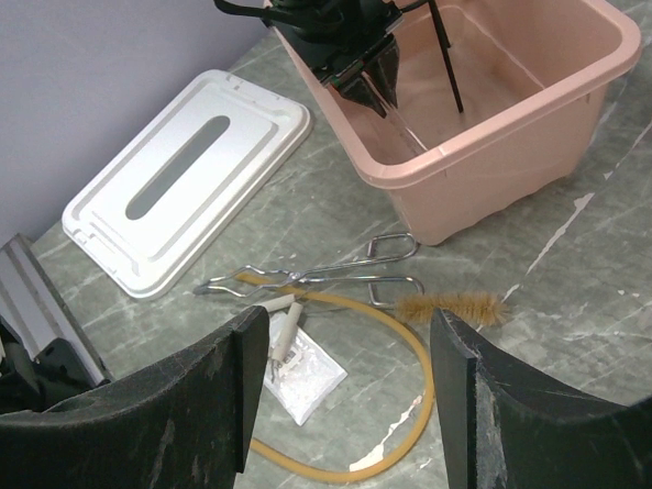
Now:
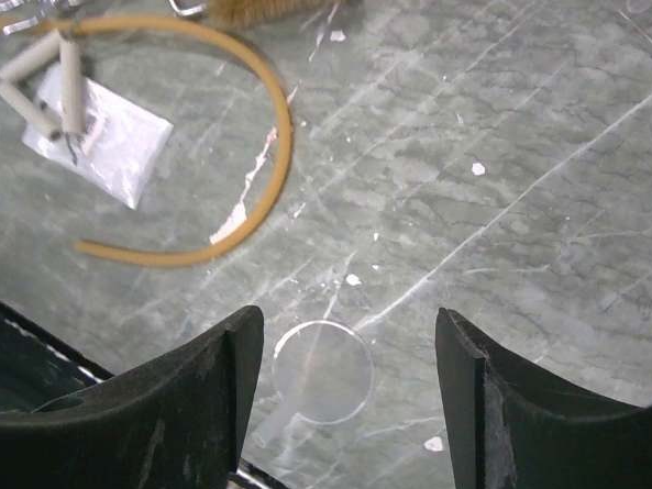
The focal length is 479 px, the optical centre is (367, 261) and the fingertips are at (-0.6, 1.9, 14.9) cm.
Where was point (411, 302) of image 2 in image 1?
out of view
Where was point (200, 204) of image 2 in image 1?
[350, 437]
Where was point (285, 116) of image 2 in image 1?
[431, 390]
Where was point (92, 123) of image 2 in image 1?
[291, 357]
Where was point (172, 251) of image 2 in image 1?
[317, 466]
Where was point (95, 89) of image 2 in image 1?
[301, 335]
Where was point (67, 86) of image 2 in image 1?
[286, 329]
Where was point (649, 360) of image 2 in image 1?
out of view
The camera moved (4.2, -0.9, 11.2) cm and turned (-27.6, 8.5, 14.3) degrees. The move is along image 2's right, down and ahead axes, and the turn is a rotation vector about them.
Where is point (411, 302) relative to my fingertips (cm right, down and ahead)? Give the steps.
Match in image 1: out of view, so can't triangulate
Depth ~ 27.5 cm
Right of the camera = (x - centre x) * depth / focal length = (411 - 367) * 27.5 / 479 = 2.5 cm
Down from the camera = (y - centre y) * depth / focal length = (302 - 261) * 27.5 / 479 = 2.4 cm
Offset = (right, down, depth) - fingertips = (2.5, 2.4, 27.5) - (-0.6, 1.9, 14.9) = (3.1, 0.5, 12.6) cm
Is that point where the fingertips would close? no
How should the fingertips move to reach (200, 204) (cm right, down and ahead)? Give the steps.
Match in image 1: (350, 437)
Lens distortion: small
Corrected for the turn = (350, 437) rotated by (27.6, -8.5, -14.3) degrees = (294, 209)
Shift in x = 294 - 200 = 94 px
Pixels from centre = 294 - 367 = -73 px
Depth = (focal length * move right - pixels from centre * move ahead) / shift = (479 * 4.2 - (-73) * 11.2) / 94 = (2011.8 - (-817.6)) / 94 = 2829.4 / 94 = 30.1 cm
Right of the camera = (x - centre x) * depth / focal length = (200 - 367) * 30.1 / 479 = -10.5 cm
Down from the camera = (y - centre y) * depth / focal length = (204 - 261) * 30.1 / 479 = -3.6 cm
Offset = (right, down, depth) - fingertips = (-10.5, -3.6, 30.1) - (-0.6, 1.9, 14.9) = (-9.9, -5.5, 15.2) cm
Is that point where the fingertips would close? no
